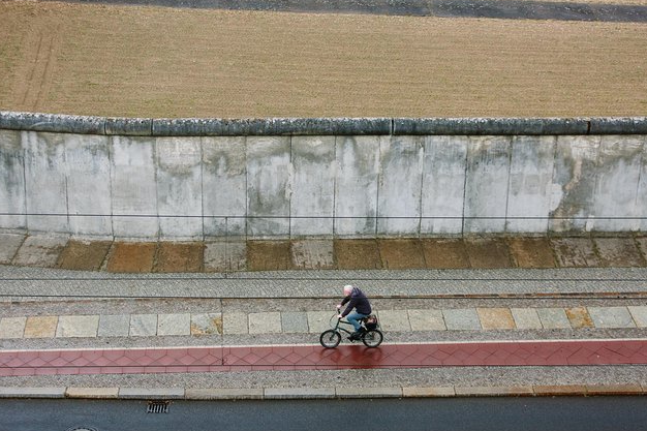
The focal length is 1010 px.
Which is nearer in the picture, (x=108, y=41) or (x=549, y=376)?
(x=549, y=376)

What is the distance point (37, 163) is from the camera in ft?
79.3

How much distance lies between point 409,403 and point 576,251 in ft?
24.1

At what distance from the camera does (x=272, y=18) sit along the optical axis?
4248 cm

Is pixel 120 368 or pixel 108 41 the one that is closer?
pixel 120 368

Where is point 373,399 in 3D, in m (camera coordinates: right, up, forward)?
(0.99, -3.62, 19.90)

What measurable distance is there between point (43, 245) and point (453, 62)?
1955 centimetres

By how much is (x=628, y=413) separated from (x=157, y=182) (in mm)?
11874

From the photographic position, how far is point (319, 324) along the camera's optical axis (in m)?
22.1

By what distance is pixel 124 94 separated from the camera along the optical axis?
34508 mm

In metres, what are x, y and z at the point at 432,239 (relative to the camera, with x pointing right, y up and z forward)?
(2.70, -0.59, 25.05)

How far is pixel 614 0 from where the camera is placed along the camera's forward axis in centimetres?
4577

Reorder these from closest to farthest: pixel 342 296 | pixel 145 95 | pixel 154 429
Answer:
pixel 154 429 → pixel 342 296 → pixel 145 95

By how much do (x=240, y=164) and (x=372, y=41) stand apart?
17.6 metres

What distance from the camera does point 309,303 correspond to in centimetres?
2275

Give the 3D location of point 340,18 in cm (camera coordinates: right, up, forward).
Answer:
(72, 835, 4277)

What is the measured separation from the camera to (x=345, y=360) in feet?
69.0

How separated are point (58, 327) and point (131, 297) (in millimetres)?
1819

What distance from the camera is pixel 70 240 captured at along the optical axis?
24.5m

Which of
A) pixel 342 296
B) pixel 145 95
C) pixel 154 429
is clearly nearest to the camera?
pixel 154 429

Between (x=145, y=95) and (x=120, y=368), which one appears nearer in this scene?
(x=120, y=368)

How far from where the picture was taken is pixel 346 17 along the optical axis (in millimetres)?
42927

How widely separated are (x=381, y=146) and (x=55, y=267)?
8226 mm
